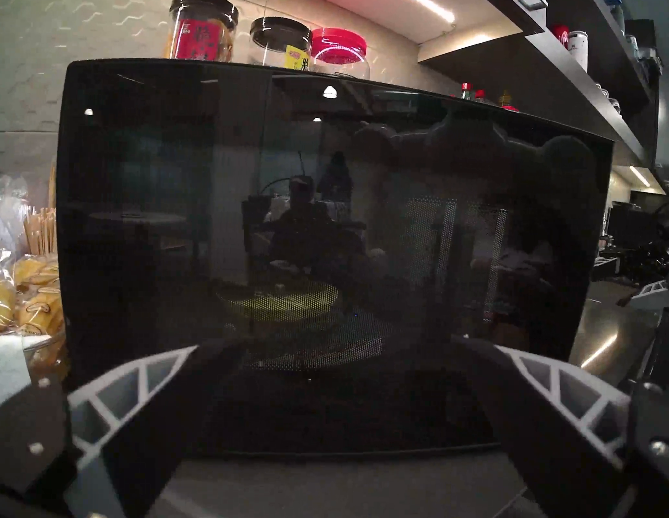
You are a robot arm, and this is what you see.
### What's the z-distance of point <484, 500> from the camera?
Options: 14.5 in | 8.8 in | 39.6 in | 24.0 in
8.8 in

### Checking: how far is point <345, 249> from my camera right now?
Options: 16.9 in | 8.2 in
8.2 in

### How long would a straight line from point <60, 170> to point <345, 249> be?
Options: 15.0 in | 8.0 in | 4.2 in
8.0 in

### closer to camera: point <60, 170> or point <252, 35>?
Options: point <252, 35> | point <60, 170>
point <60, 170>

